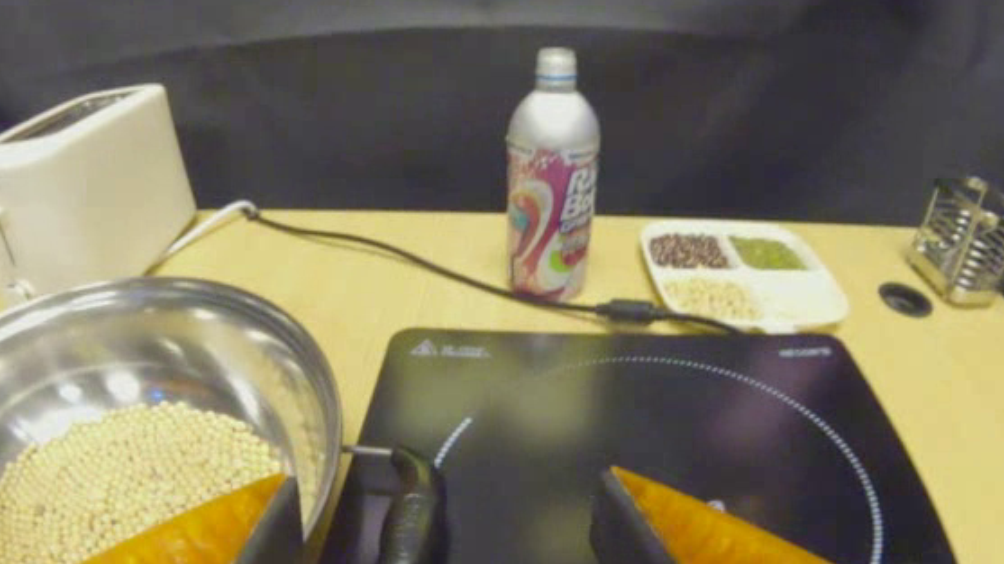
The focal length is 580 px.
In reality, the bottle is 0.065 m wide.
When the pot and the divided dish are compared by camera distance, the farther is the divided dish.
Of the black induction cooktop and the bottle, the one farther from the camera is the bottle.
